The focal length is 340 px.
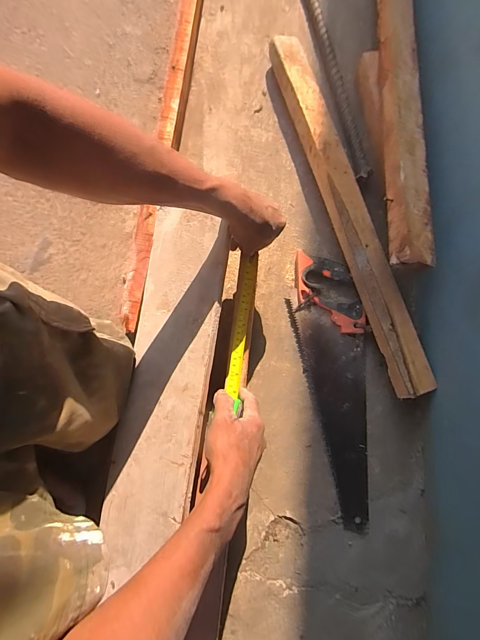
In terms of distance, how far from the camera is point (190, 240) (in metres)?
0.50

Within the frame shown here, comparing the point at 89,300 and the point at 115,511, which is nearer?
the point at 115,511

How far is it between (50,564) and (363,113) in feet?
2.52

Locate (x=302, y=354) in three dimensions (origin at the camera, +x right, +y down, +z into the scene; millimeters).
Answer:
(105, 58, 562)

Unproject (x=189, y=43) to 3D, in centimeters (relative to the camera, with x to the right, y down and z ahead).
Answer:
(-9.4, -51.6, 62.9)

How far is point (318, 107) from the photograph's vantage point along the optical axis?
609 mm

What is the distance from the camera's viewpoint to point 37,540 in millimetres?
265

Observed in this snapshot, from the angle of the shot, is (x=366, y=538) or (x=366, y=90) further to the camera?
(x=366, y=90)

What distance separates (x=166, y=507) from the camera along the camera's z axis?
415mm

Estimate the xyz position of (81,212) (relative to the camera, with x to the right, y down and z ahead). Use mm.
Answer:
(-294, -200, 623)

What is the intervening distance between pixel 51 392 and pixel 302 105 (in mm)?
609

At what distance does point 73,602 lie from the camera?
0.26 meters

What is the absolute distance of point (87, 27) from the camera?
2.246 feet

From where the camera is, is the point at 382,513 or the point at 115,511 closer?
the point at 115,511

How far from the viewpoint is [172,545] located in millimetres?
294

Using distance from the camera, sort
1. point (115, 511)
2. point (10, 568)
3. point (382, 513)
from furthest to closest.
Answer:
1. point (382, 513)
2. point (115, 511)
3. point (10, 568)

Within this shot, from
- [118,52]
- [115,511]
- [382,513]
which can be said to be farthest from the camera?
[118,52]

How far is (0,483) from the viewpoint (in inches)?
12.87

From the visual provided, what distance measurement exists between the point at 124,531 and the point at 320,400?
13.27 inches

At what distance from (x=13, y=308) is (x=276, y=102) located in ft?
2.05

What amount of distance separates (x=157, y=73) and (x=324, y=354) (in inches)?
24.91

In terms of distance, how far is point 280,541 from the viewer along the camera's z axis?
0.52m

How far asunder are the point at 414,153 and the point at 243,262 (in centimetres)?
30.5
